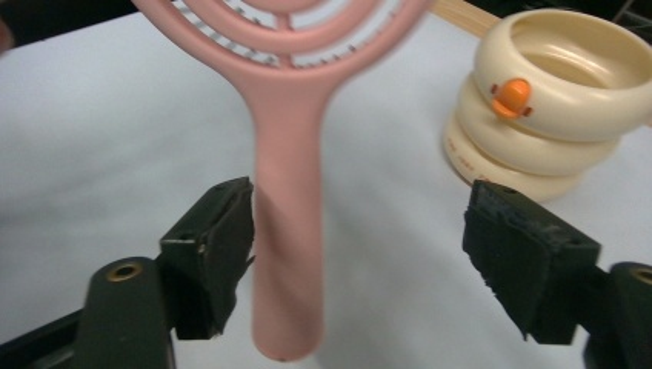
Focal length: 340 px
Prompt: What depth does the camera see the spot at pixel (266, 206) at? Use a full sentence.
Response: The spot at pixel (266, 206) is at a depth of 107 mm.

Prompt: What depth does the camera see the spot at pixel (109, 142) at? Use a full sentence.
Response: The spot at pixel (109, 142) is at a depth of 270 mm.

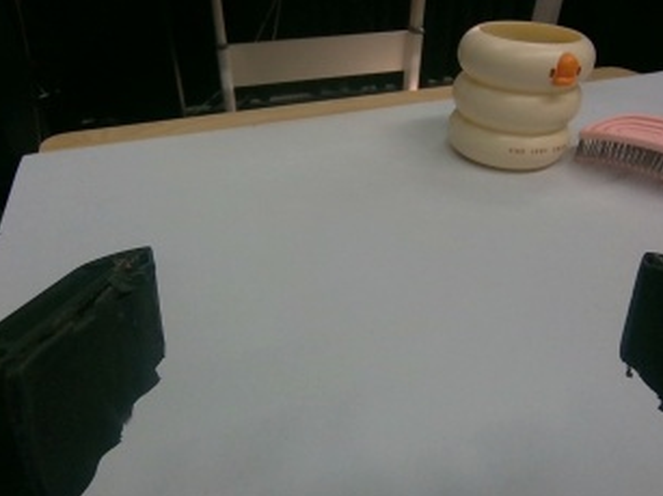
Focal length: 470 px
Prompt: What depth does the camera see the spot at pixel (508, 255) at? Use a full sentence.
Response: The spot at pixel (508, 255) is at a depth of 292 mm.

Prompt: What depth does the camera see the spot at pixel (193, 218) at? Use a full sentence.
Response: The spot at pixel (193, 218) is at a depth of 325 mm.

